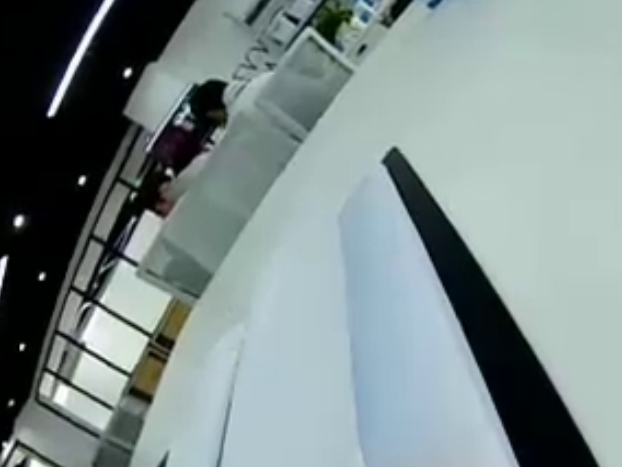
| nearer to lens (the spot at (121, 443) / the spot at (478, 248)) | The spot at (478, 248). |
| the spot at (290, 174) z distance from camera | 0.93 metres. |
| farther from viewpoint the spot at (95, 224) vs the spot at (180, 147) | The spot at (95, 224). |
